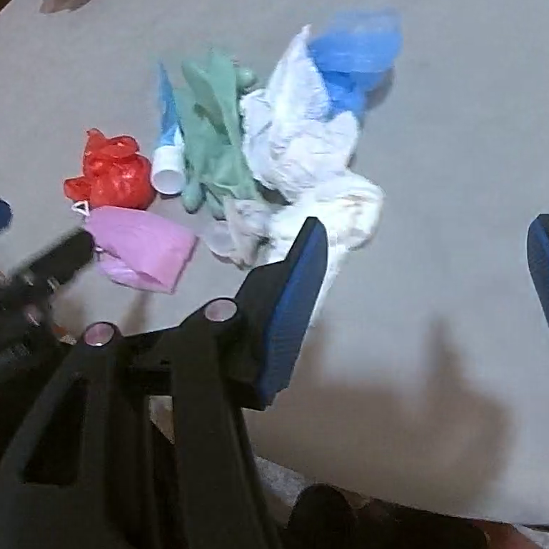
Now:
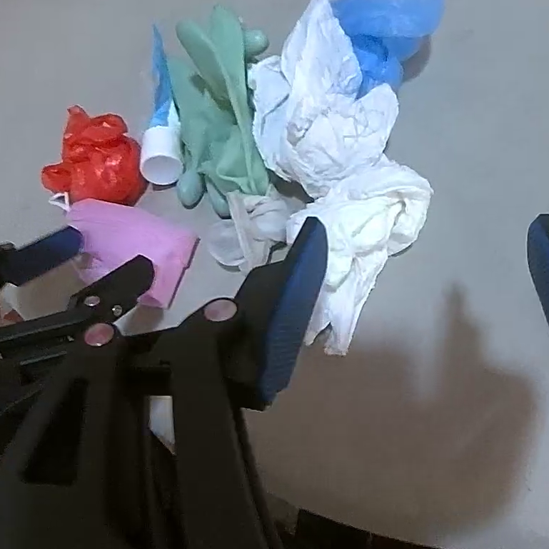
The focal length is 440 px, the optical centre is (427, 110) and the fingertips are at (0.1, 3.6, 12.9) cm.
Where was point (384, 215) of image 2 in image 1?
[343, 214]
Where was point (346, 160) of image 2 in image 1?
[316, 171]
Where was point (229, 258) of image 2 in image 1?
[222, 250]
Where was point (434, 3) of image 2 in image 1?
[392, 42]
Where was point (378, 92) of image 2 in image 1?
[342, 118]
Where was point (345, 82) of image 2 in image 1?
[317, 110]
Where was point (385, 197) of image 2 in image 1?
[344, 199]
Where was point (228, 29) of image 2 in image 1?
[223, 66]
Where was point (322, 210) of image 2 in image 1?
[297, 210]
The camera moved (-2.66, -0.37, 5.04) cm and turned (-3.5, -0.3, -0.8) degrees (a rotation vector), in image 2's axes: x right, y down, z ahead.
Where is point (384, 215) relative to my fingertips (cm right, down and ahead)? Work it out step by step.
In image 1: (343, 214)
Lens distortion: small
Without the rotation = (343, 214) rotated by (3.5, 0.3, 0.8) degrees = (345, 185)
Parallax in x = 345 - 384 = -39 px
Pixels from centre = 345 - 427 = -82 px
Depth = (focal length * move right - pixels from centre * move ahead) / parallax = (440 * (-2.66) - (-82) * 5.04) / (-39) = (-1170.4 - (-413.28)) / (-39) = -757.12 / (-39) = 19.4 cm
Right of the camera = (x - centre x) * depth / focal length = (384 - 427) * 19.4 / 440 = -1.9 cm
Down from the camera = (y - centre y) * depth / focal length = (215 - 110) * 19.4 / 440 = 4.6 cm
From the fingertips = (right, down, depth) - fingertips = (-1.9, 4.6, 19.4) - (0.1, 3.6, 12.9) = (-2.0, 1.0, 6.5) cm
Would closing now pinch that exact spot? no
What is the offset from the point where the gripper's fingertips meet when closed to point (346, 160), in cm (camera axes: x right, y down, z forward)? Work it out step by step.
In image 1: (316, 171)
Lens distortion: too large to triangulate
Depth ≈ 20.2 cm
Right of the camera = (x - centre x) * depth / focal length = (346 - 427) * 20.2 / 440 = -3.7 cm
Down from the camera = (y - centre y) * depth / focal length = (160 - 110) * 20.2 / 440 = 2.3 cm
From the fingertips = (right, down, depth) - fingertips = (-3.7, 2.3, 20.2) - (0.1, 3.6, 12.9) = (-3.8, -1.3, 7.3) cm
Would closing now pinch that exact spot? no
